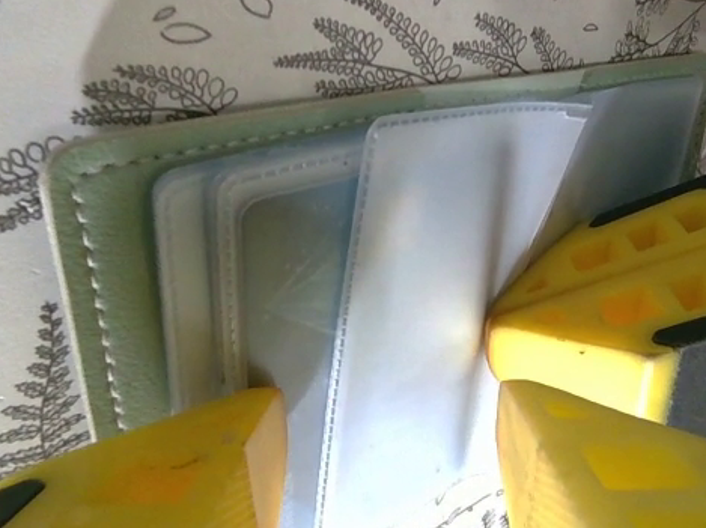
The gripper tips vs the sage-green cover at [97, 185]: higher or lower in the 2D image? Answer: In the 2D image, the gripper tips appear lower than the sage-green cover at [97, 185].
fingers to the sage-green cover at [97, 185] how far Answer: From the end effector fingertips to the sage-green cover it is 5.6 centimetres.
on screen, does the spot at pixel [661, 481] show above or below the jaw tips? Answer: In the picture, the spot at pixel [661, 481] is below the jaw tips.
